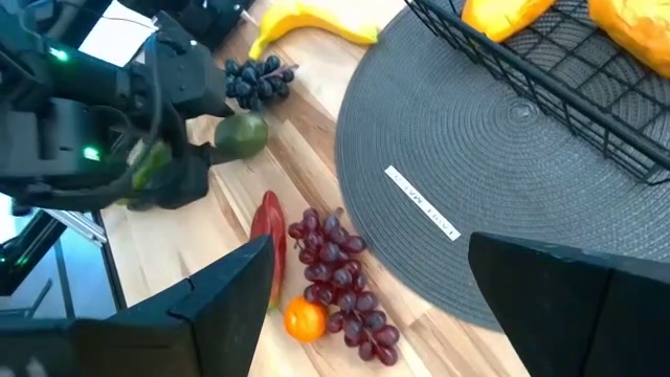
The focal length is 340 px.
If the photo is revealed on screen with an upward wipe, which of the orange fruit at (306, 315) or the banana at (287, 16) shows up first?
the orange fruit
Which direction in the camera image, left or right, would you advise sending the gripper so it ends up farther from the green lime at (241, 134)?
right
